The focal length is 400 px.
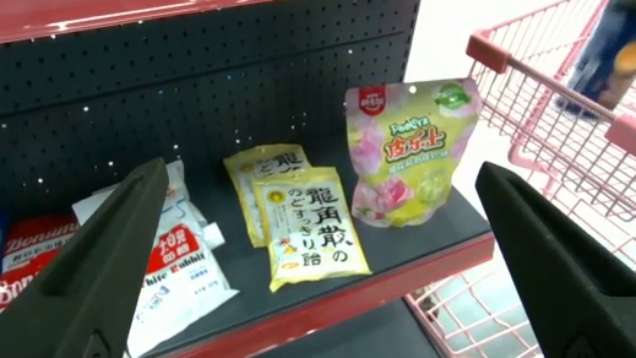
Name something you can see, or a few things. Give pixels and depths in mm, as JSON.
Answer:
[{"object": "pink-green bag", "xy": [412, 148], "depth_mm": 528}, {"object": "white bag", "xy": [168, 276], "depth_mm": 476}]

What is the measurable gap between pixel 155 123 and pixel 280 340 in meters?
0.353

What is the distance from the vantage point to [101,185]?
599mm

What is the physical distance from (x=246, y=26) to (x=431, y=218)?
38.3cm

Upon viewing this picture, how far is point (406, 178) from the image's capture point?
0.546 metres

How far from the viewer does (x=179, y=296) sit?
1.541 ft

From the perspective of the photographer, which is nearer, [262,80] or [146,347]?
[146,347]

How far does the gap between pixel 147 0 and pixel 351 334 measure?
32.44 inches

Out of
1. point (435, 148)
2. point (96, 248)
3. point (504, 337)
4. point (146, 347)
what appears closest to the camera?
point (96, 248)

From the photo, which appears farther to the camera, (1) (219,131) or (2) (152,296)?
(1) (219,131)

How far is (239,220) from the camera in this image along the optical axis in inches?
22.94

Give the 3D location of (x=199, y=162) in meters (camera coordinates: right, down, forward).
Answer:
(-0.197, -0.027, 0.652)

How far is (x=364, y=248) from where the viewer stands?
560mm

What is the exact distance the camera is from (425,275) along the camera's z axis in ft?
1.876

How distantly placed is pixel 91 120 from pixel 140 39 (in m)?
0.133

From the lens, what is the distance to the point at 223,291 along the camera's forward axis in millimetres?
488

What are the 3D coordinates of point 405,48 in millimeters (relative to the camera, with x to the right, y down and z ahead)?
(143, -217, 690)

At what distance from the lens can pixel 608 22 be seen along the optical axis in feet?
1.550
